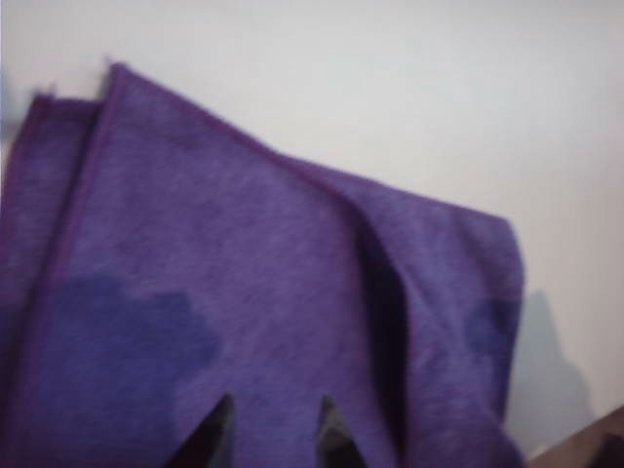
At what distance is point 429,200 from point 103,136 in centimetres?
17.5

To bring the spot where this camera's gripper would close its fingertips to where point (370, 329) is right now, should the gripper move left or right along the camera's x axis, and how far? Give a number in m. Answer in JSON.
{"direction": "right", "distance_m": 0.035}

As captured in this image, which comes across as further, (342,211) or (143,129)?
(342,211)

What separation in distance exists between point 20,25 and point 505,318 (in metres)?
0.300

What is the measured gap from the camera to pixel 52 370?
0.137 m

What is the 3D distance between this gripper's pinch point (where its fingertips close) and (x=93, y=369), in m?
0.081

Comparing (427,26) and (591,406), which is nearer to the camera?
(427,26)

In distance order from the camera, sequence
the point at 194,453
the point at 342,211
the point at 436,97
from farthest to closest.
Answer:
the point at 436,97 → the point at 342,211 → the point at 194,453

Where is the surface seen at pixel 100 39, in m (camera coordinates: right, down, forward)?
(-0.074, -0.066, 0.150)

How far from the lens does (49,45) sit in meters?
0.141

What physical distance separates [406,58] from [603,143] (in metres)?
0.279

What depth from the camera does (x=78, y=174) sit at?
135mm

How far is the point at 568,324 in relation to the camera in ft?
1.254

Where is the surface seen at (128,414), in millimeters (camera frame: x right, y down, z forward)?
(-65, 61, 151)

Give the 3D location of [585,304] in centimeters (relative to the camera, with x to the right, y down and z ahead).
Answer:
(23.9, 6.3, 40.2)

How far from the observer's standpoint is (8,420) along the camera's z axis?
0.131m

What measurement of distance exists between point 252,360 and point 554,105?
318 mm

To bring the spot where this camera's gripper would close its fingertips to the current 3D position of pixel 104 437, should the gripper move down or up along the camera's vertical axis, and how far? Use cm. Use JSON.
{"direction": "down", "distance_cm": 2.9}

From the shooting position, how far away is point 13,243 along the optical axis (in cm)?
12.5

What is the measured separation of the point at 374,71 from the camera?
0.231 metres

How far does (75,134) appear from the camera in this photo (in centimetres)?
13.5

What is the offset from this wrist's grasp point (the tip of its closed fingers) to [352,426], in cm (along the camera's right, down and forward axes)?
(2.5, 5.7, 12.6)

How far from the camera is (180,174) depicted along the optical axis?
16.0 cm

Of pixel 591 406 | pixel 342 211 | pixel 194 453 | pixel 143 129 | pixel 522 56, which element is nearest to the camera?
pixel 194 453

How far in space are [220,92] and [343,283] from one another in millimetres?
103

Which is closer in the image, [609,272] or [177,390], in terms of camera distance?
[177,390]

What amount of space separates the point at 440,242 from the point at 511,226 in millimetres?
73
